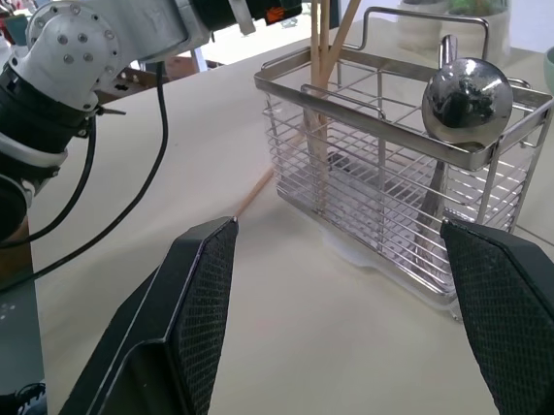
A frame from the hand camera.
(1) If I'm looking through this camera, how far away is point (x=509, y=346) in centimetres? Just the number.
Solution: 6.9
(2) What's the length of the vector from point (x=509, y=346) to point (x=539, y=303) in centimetres? Just the number.
Solution: 1.3
(3) How far is point (x=539, y=303) from where the picture was taken in centimetres? Just the number.
Solution: 6.2
(4) What is the distance between the camera and point (x=478, y=85) in centimetres? Just the number.
Solution: 18.5
(5) Which has the larger depth value, point (x=341, y=263) or point (x=23, y=138)?
Solution: point (x=341, y=263)
(6) Depth ordering question: point (x=509, y=319) in front of point (x=165, y=5) relative to the camera?
Solution: Yes.
(7) distance from point (x=165, y=5) to point (x=341, y=263) in centimetres? Just the number.
Solution: 23.5
